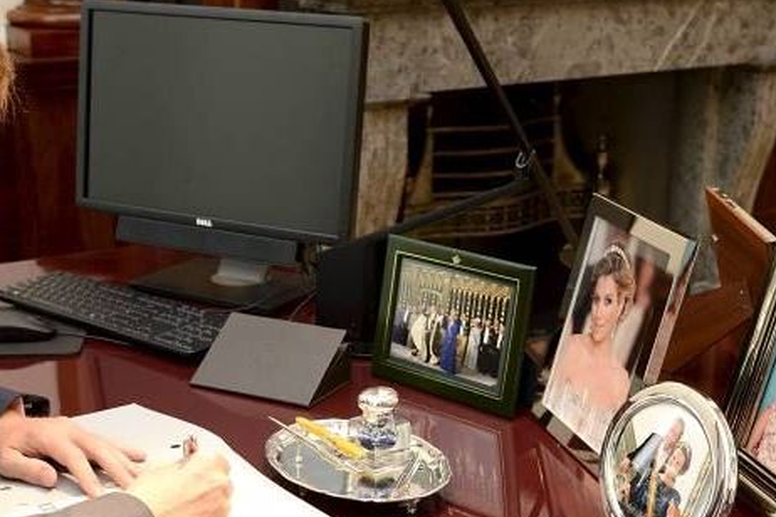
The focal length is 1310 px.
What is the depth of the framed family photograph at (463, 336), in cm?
151.5
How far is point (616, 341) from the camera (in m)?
1.358
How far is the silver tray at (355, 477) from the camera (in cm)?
128.0
